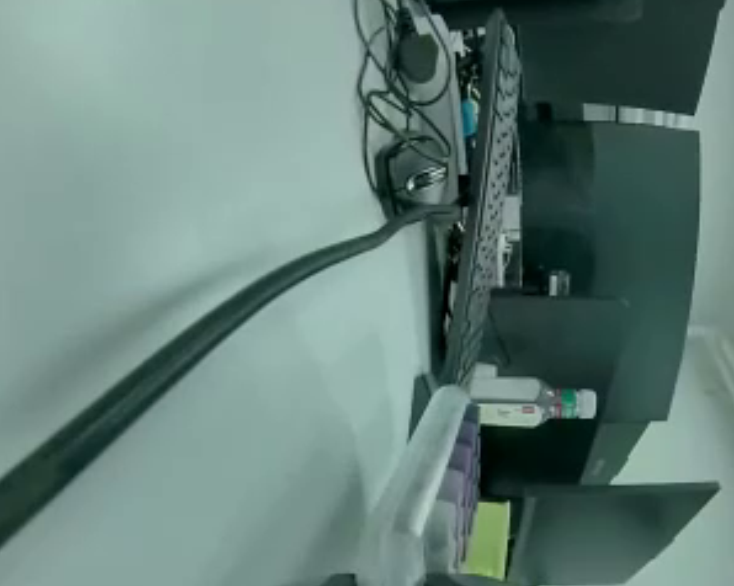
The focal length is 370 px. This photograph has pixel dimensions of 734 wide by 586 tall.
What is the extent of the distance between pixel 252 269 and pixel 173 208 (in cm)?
3.5

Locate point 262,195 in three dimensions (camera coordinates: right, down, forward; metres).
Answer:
(-0.037, -0.035, 0.133)

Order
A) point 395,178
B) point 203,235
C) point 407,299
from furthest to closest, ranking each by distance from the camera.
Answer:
point 407,299 → point 395,178 → point 203,235

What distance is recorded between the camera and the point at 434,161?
26.0 cm

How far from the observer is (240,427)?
0.110 m

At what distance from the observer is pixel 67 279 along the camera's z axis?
0.224 feet

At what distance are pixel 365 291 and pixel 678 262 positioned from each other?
2.344 ft

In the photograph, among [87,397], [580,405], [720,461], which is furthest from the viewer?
[720,461]

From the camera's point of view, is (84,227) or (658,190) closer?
(84,227)

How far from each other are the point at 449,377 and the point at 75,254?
321mm

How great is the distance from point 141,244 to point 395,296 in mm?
192

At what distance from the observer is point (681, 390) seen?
8.376 ft

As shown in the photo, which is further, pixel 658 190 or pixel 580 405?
pixel 658 190

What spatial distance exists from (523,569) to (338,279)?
2.786 feet

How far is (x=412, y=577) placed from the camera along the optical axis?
8.3 centimetres

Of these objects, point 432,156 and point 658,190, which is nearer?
point 432,156

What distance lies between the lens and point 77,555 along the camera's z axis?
2.16 inches

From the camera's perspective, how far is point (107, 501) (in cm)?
6.5

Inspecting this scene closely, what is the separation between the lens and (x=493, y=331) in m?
0.541

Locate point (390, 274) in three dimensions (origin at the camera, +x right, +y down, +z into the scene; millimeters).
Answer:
(16, -13, 255)

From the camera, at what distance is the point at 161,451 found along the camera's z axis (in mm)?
82

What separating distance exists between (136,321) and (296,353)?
6.9 cm

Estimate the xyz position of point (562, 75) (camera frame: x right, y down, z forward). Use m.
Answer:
(0.331, -0.401, 0.599)
